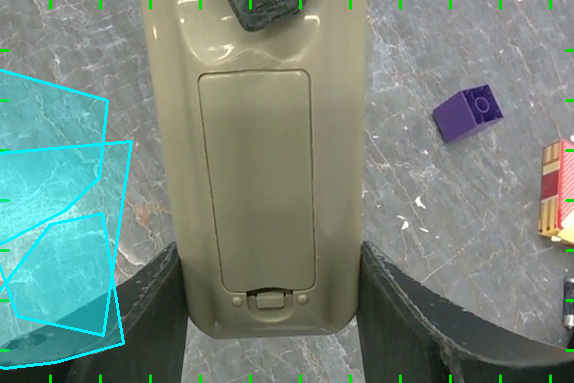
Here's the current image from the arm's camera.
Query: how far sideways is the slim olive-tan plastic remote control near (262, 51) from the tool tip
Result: The TCP must translate sideways to align with the slim olive-tan plastic remote control near (262, 51), by 2 mm left.
